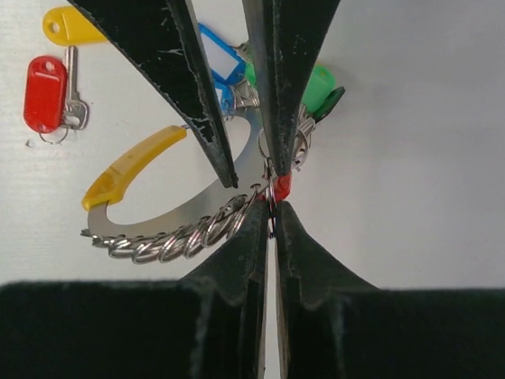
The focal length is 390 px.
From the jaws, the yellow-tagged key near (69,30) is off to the left as seen in the photo.
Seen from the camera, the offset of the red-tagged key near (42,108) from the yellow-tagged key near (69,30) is 2 centimetres left, 5 centimetres down and 1 centimetre forward.
